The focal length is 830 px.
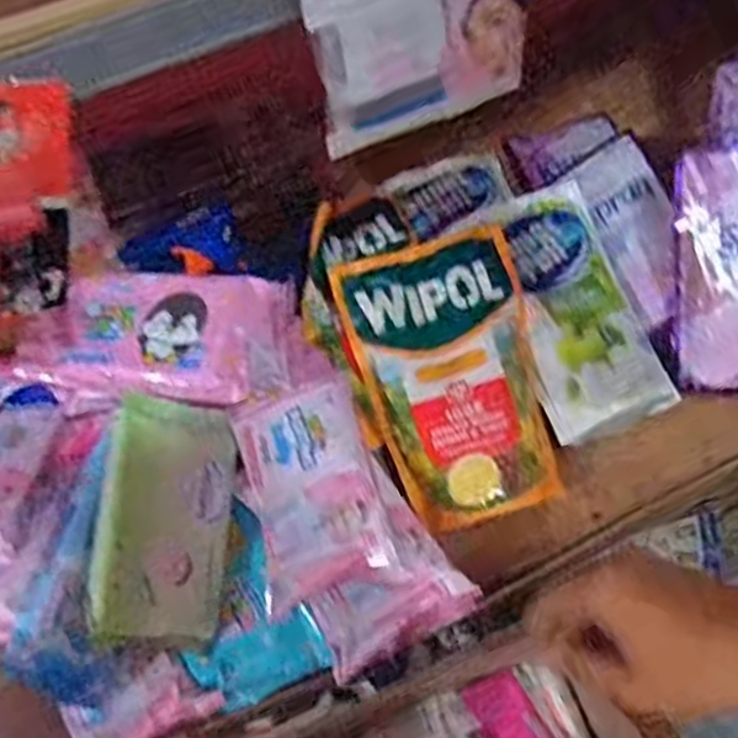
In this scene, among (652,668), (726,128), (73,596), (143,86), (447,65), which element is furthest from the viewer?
(143,86)

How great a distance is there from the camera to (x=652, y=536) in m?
1.082

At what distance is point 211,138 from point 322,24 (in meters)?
0.414

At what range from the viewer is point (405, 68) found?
413 mm

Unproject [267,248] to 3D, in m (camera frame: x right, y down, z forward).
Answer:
(-0.093, -0.111, 0.795)

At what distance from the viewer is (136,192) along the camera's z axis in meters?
0.776

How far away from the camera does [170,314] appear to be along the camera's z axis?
649mm

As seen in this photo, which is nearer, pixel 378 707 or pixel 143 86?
pixel 143 86

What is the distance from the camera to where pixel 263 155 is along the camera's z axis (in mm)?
781

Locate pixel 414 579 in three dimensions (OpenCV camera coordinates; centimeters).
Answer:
(3.1, 14.4, 55.7)

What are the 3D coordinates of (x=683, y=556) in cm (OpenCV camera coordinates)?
(41.3, 24.5, 105.6)

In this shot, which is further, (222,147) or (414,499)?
(222,147)

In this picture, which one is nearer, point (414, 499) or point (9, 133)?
point (9, 133)

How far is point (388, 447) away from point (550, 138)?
14.47 inches

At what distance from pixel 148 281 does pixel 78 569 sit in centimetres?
23.2

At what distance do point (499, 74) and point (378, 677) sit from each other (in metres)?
0.795

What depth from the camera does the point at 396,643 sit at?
0.582 metres

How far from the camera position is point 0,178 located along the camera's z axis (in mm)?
396

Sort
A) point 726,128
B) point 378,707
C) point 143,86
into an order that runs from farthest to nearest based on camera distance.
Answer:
point 378,707 > point 143,86 > point 726,128

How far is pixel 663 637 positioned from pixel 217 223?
1.827 ft

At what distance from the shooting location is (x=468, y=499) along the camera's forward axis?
2.037 feet

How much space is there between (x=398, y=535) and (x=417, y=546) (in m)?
0.017

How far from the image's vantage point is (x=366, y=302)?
69.0 centimetres
